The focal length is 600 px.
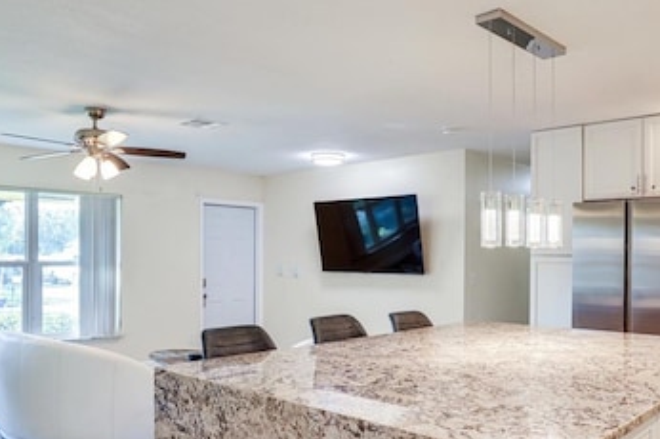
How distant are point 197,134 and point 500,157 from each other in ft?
10.5

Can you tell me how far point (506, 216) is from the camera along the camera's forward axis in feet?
9.25

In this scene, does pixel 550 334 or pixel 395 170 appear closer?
pixel 550 334

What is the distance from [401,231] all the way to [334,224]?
971 millimetres

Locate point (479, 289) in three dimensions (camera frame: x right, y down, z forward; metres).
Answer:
(1.56, 0.73, 6.16)

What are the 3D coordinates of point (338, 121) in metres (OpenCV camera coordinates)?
(0.07, -0.77, 4.76)

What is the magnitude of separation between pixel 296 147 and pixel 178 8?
3330 millimetres

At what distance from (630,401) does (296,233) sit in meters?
5.91

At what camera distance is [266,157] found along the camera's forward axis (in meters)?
6.52

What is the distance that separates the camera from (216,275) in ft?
25.1

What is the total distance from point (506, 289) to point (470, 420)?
5.16 metres

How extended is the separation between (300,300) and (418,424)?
5.97 metres

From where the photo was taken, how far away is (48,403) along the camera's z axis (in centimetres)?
389

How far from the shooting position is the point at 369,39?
297 centimetres

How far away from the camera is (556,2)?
250 centimetres

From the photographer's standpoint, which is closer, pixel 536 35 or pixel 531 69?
pixel 536 35

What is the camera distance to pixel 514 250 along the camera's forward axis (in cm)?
670

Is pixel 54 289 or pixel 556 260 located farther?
pixel 54 289

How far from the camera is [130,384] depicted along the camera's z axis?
12.6 ft

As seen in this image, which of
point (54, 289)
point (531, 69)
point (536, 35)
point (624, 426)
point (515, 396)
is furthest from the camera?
point (54, 289)

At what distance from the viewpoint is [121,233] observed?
664cm

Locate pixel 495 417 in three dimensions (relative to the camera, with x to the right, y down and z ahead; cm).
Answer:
(47, 56, 167)

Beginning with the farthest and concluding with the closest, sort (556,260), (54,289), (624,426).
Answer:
(54,289) > (556,260) > (624,426)
